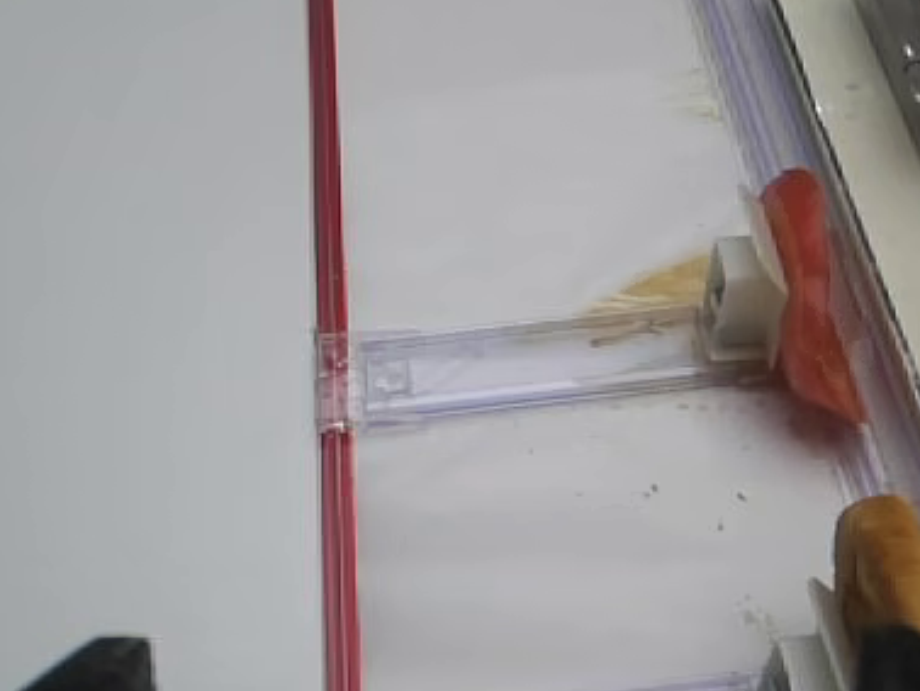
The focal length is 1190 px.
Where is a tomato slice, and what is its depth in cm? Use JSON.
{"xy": [811, 361], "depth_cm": 36.2}
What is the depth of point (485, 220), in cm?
44.8
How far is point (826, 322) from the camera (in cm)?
36.0
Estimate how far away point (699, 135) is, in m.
0.467
